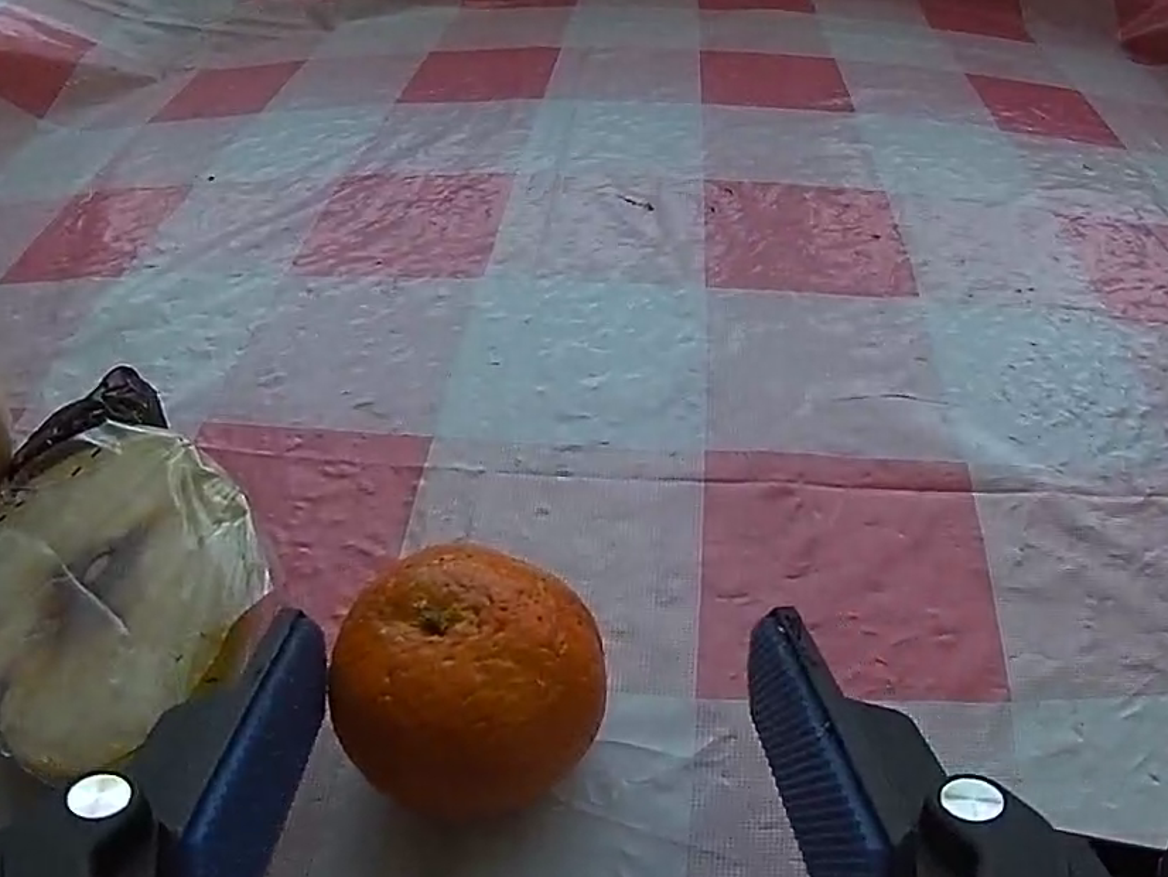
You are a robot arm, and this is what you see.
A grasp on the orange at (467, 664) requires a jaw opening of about 3.9cm.
